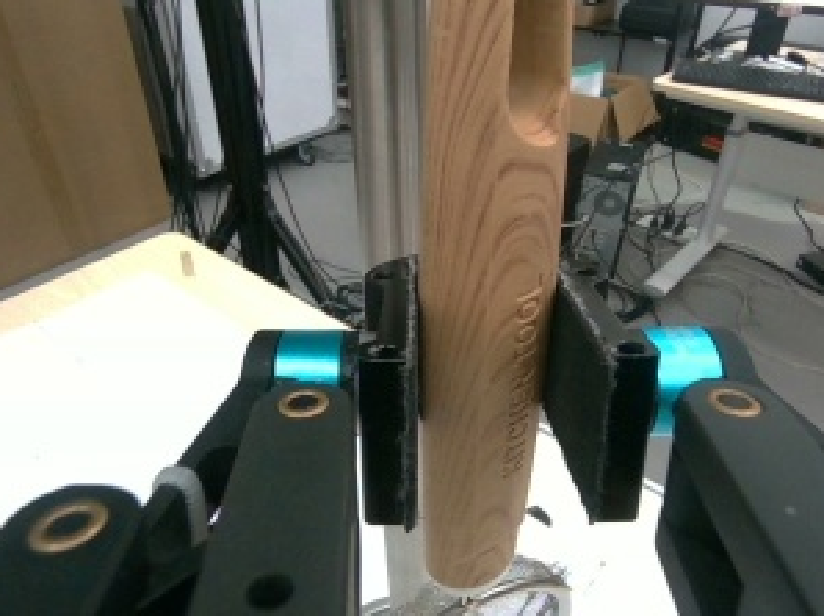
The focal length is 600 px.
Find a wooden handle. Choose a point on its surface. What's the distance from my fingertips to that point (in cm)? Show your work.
Where the fingertips would meet: pixel (464, 318), depth ~ 11.2 cm
Wooden handle: pixel (501, 6), depth ~ 7.6 cm
Forward = object depth - fingertip depth = 7.6 - 11.2 = -3.6 cm
Right of the fingertips ~ 0.2 cm
Down from the fingertips ~ -4.2 cm
Straight-line distance = sqrt(forward**2 + right**2 + down**2) = sqrt((-3.6)**2 + 0.2**2 + (-4.2)**2) = 5.5 cm
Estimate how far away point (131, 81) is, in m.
1.89
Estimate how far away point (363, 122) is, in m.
0.13
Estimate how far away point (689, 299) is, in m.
1.80
